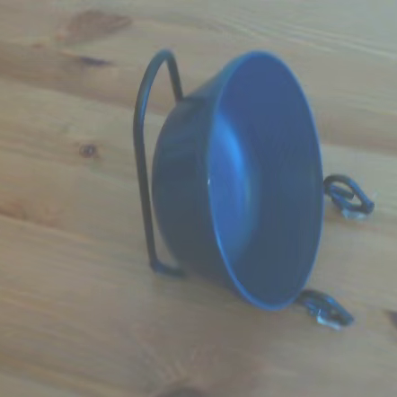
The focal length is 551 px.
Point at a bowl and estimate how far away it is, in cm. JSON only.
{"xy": [248, 179], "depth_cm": 34.6}
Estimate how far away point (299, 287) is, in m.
0.305
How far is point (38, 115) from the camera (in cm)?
40.2
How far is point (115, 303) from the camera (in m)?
0.335
